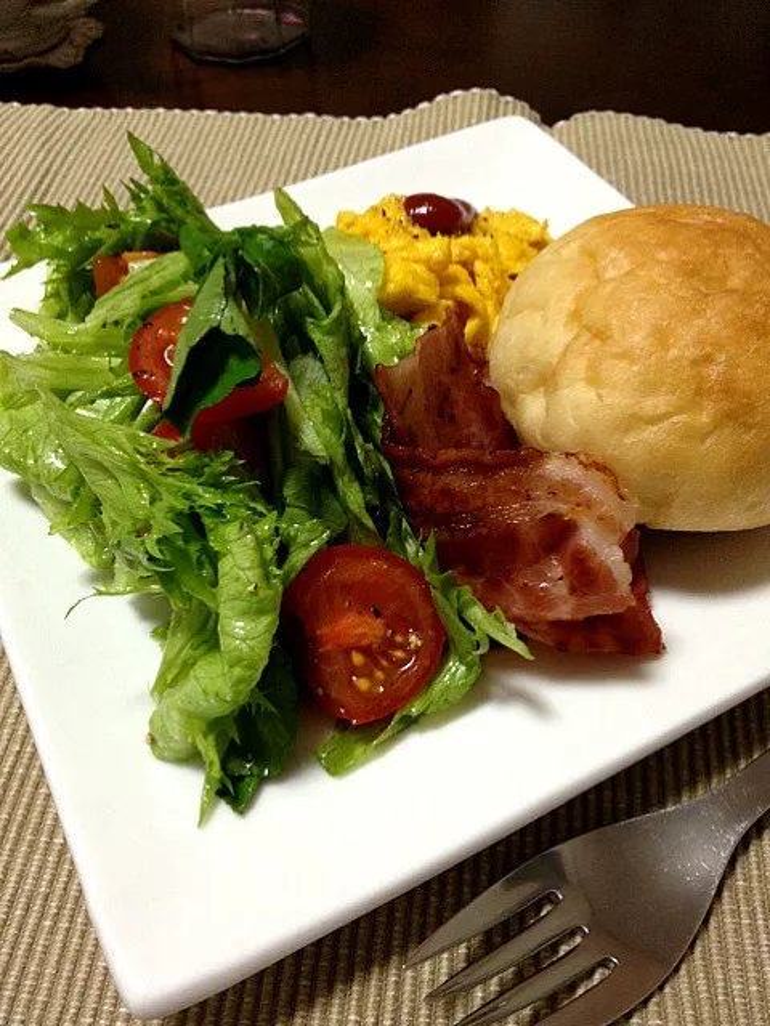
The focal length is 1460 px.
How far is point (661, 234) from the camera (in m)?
0.333
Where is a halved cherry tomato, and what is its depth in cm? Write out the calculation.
Location: (364, 630)
Edge pixels: (342, 545), (387, 715)
Span in the image = sqrt((387 - 342)^2 + (715 - 545)^2) = 176 px
Actual span: about 3.7 cm
Distance = focal length * actual span / span in the image = 1460 * 3.7 / 176 = 30.7 cm
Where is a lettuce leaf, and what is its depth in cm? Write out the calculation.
Location: (451, 672)
Edge pixels: (339, 775), (467, 589)
Span in the image = sqrt((467 - 339)^2 + (775 - 589)^2) = 226 px
Actual span: about 4.7 cm
Distance = focal length * actual span / span in the image = 1460 * 4.7 / 226 = 30.4 cm
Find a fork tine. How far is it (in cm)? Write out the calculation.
Location: (493, 906)
Edge pixels: (405, 964), (552, 868)
Span in the image = sqrt((552 - 405)^2 + (964 - 868)^2) = 176 px
Actual span: about 3.5 cm
Distance = focal length * actual span / span in the image = 1460 * 3.5 / 176 = 29.0 cm
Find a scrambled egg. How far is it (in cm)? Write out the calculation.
Location: (448, 263)
Edge pixels: (337, 226), (515, 274)
Span in the image = sqrt((515 - 337)^2 + (274 - 226)^2) = 184 px
Actual span: about 5.0 cm
Distance = focal length * actual span / span in the image = 1460 * 5.0 / 184 = 39.7 cm
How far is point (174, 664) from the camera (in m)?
0.297
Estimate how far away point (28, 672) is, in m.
0.302
